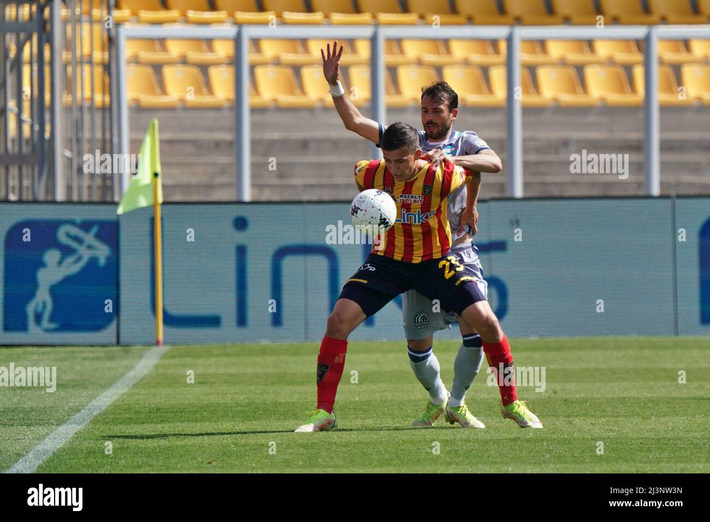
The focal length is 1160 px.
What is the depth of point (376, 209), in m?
6.996
